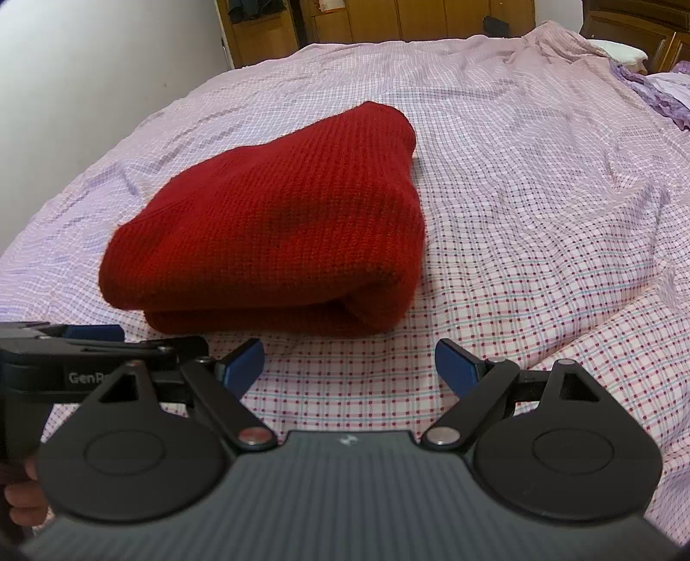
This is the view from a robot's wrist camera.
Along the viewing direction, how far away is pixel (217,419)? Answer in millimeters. 62 mm
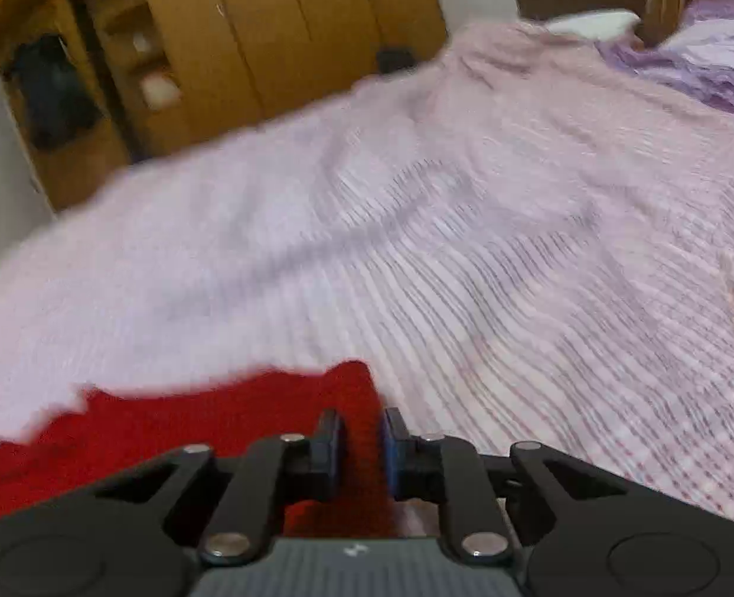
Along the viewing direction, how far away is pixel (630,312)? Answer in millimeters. 175 mm
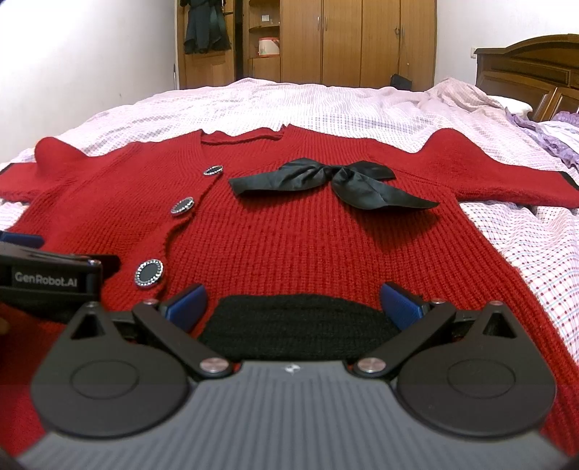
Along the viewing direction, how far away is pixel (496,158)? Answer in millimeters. 370 mm
